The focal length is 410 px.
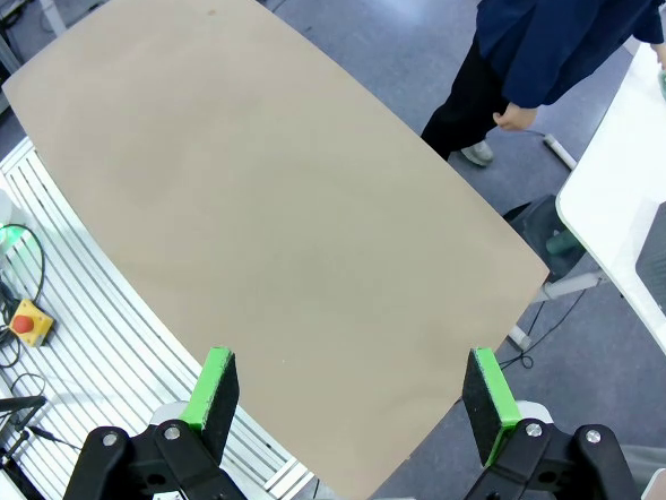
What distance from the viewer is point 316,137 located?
30.14 inches

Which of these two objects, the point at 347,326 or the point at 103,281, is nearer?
the point at 347,326

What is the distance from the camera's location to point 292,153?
0.75 meters

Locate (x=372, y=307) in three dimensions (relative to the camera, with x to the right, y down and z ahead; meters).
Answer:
(0.068, 0.098, 0.700)

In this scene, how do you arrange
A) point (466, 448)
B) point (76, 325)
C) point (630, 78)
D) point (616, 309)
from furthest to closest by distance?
1. point (616, 309)
2. point (466, 448)
3. point (630, 78)
4. point (76, 325)

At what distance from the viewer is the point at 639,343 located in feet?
5.71

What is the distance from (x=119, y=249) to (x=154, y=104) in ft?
0.99

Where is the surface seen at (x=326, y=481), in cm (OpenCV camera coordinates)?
(-1.2, 38.7, 61.3)

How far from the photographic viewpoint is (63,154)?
68.5cm

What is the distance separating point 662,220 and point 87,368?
140.9cm

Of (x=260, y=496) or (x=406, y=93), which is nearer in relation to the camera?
(x=260, y=496)

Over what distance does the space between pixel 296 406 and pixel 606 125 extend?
1058 millimetres

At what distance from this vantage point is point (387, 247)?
73.0cm

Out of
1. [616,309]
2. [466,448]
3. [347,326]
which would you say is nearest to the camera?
[347,326]

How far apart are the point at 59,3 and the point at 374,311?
265.7 cm

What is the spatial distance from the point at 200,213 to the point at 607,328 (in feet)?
6.49

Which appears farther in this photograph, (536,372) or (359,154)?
(536,372)

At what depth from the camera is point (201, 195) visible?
2.315 feet

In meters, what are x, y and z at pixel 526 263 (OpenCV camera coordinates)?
(0.390, 0.026, 0.767)

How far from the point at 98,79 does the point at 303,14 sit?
1542mm

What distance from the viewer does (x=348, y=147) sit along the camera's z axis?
2.523 ft

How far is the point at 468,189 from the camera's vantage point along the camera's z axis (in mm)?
787

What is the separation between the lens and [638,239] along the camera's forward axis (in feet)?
2.78
